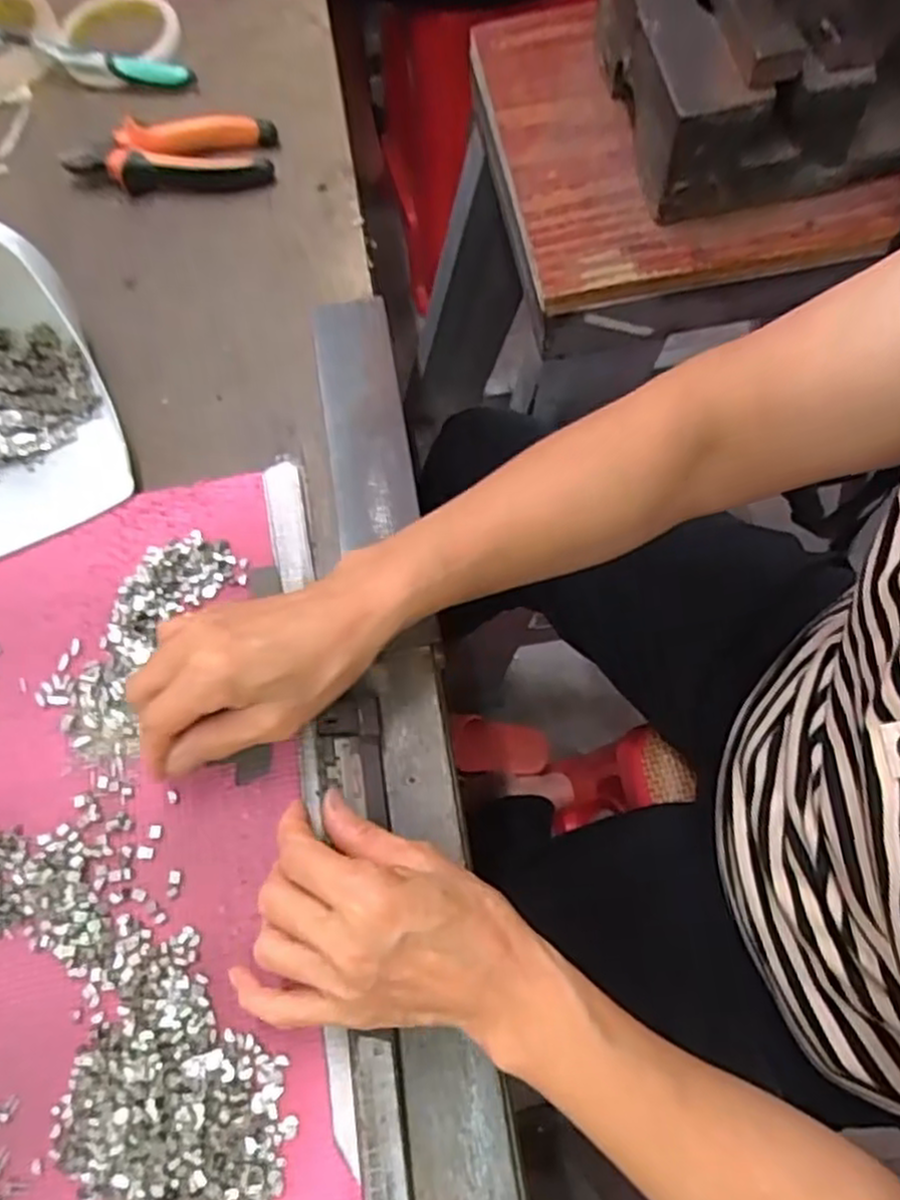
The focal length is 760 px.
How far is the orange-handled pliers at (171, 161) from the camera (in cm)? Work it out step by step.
Edges: (62, 158), (273, 153)
Actual span parallel to the image plane ≈ 15.3 cm
Span in pixels = sqrt((273 - 62)^2 + (158 - 153)^2) = 211 px
Depth = focal length * actual span / span in pixels = 760 * 15.3 / 211 = 55.1 cm
